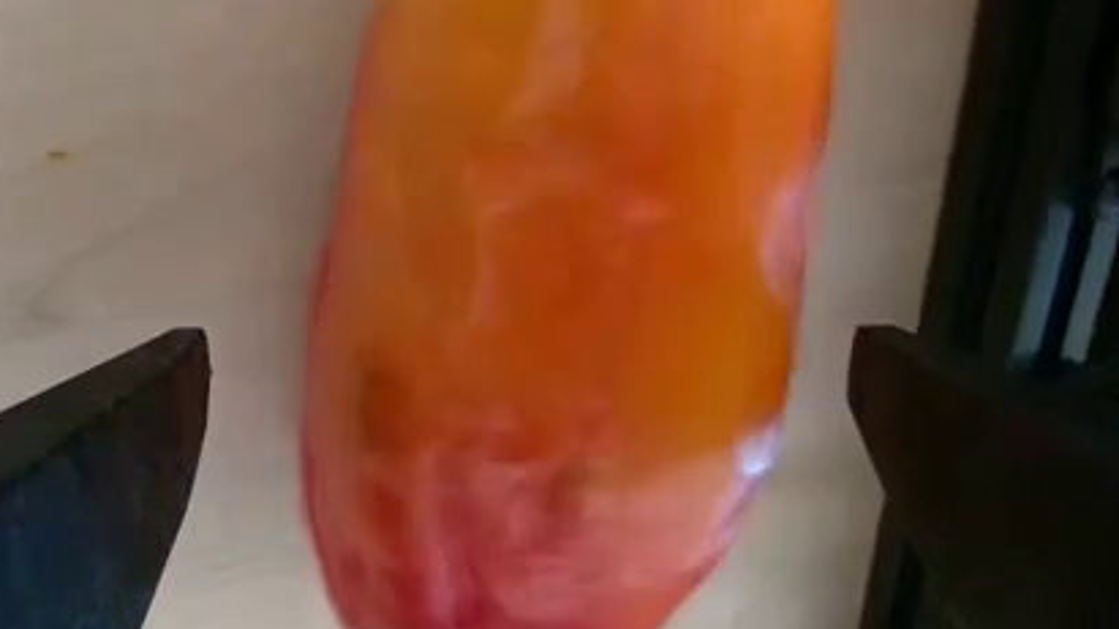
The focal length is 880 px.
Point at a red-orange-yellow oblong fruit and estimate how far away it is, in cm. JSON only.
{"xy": [562, 279], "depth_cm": 9.7}
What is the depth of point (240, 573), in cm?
14.6
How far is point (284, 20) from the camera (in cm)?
11.8
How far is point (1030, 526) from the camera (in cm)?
7.8
